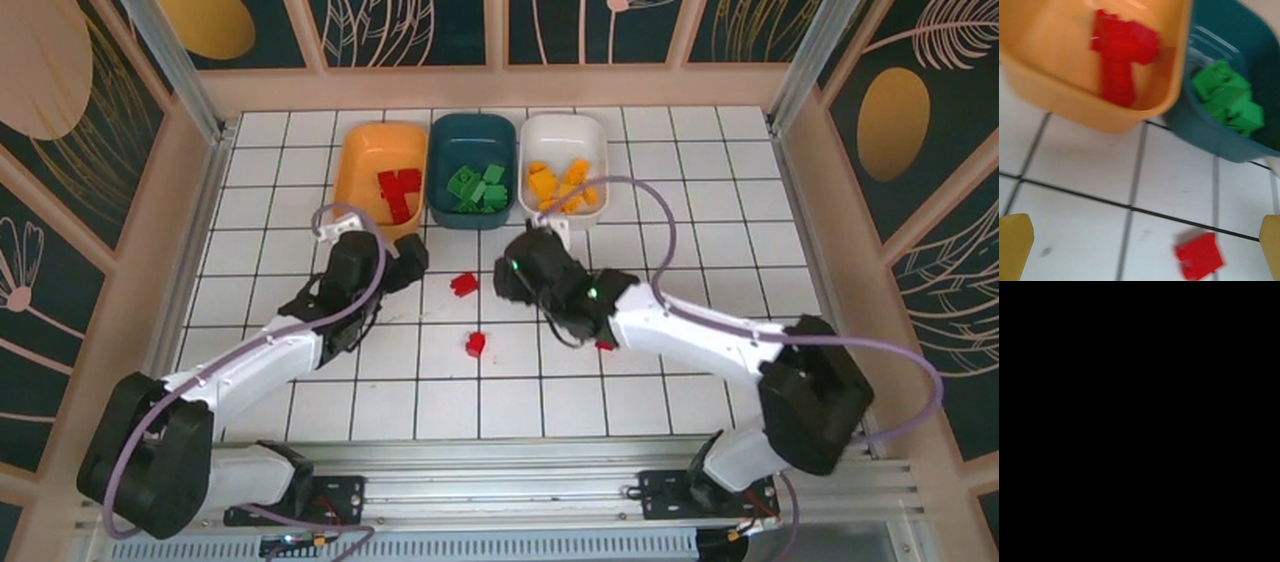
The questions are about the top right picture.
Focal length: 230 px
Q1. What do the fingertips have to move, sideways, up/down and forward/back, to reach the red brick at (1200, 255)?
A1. 5.1cm right, then 11.7cm down, then 7.6cm forward.

